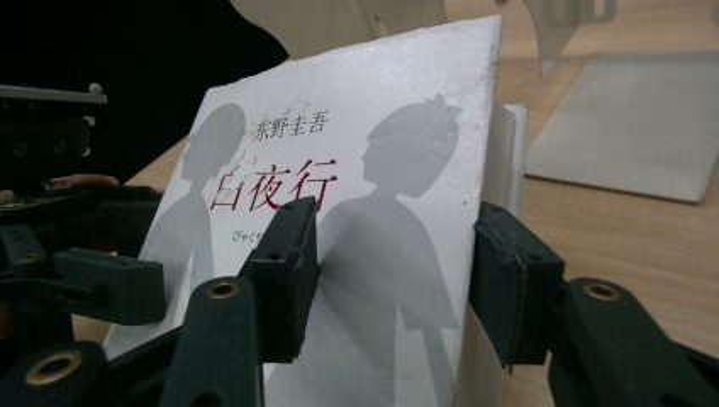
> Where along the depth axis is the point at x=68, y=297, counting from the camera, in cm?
I'd estimate 13.1 cm.
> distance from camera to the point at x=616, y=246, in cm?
It's 16.2 cm away.
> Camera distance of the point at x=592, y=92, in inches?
It's 9.4 in away.
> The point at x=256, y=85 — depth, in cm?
It's 18.1 cm away.
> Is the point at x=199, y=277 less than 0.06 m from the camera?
No
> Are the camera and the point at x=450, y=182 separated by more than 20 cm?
No
